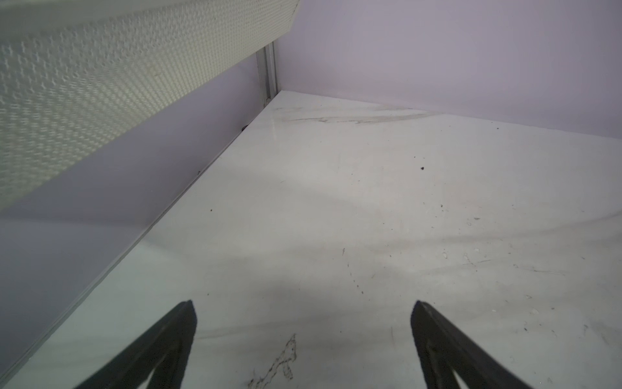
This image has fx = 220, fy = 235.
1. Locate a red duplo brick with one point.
not found
2. what is distance of the point at (336, 91) to the camera
A rough figure will do.
461 mm
3. Where in the image do you see a desk, and how far from the camera (in mm)?
(336, 202), 257 mm
